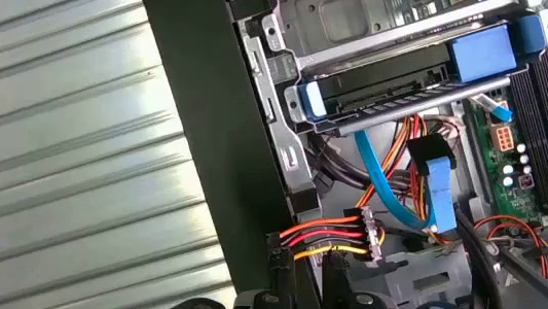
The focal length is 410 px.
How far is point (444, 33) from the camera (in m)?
0.197
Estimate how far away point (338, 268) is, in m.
0.131
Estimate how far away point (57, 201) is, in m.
0.368
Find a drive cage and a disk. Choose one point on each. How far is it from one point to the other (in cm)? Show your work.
Drive cage: pixel (353, 14), depth ≈ 34.3 cm
Disk: pixel (388, 89), depth ≈ 19.7 cm
Gap in the image plane ≈ 6.8 cm
Depth gap = 34.3 − 19.7 = 14.6 cm
Distance = √(gap in the image plane² + depth gap²) = √(6.8² + 14.6²) = 16.1 cm
